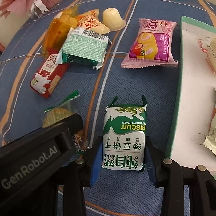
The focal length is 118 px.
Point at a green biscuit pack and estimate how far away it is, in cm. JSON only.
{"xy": [124, 136], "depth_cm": 10.2}
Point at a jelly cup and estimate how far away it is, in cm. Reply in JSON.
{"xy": [112, 16], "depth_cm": 15.6}
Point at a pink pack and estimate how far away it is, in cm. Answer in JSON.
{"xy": [151, 43], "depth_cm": 11.7}
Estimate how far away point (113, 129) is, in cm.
10.5
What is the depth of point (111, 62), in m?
0.157
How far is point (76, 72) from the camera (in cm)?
16.2
